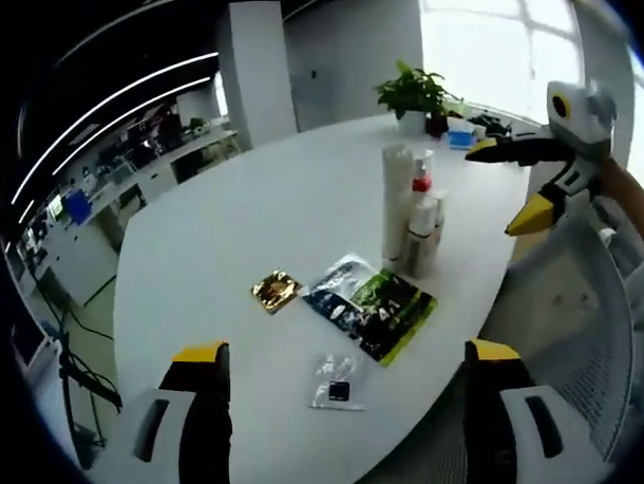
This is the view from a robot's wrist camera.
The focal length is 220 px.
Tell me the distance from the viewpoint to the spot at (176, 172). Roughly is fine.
approx. 1969 millimeters

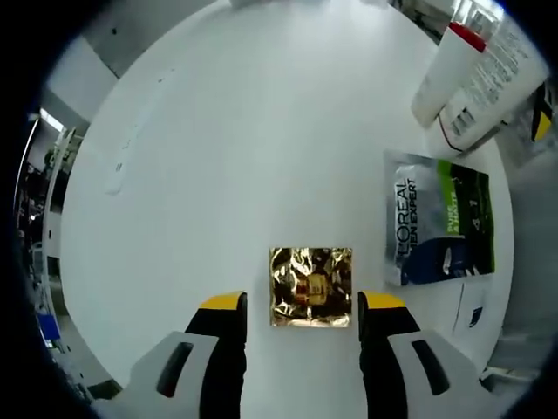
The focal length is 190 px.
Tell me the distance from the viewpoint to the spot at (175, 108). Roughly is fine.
approx. 187 millimeters

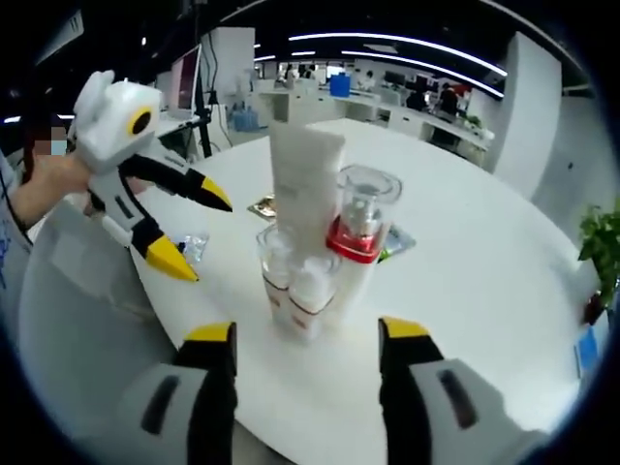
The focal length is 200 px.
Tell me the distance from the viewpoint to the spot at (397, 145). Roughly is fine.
approx. 715 millimeters

